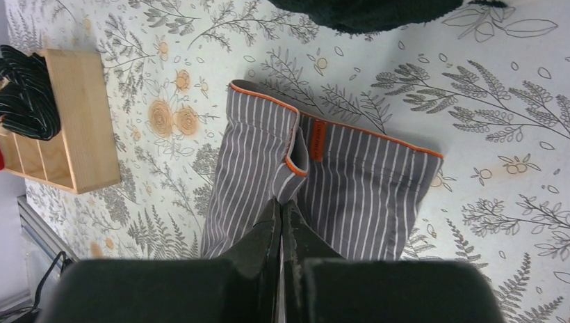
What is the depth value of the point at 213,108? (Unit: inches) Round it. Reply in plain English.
From where the picture was taken, the point at 213,108 is about 11 inches away.

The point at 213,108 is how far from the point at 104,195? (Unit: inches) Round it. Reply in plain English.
Going straight from the point at 104,195 to the point at 213,108 covers 10 inches.

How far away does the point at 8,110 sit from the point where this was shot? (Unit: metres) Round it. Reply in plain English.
In this image, the depth of the point at 8,110 is roughly 0.30 metres.

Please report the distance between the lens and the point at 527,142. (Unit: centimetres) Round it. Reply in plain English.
The range from the camera to the point at 527,142 is 16 centimetres.

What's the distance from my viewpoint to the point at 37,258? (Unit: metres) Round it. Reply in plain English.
Looking through the camera, the point at 37,258 is about 0.64 metres away.

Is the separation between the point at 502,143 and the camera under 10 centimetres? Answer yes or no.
no

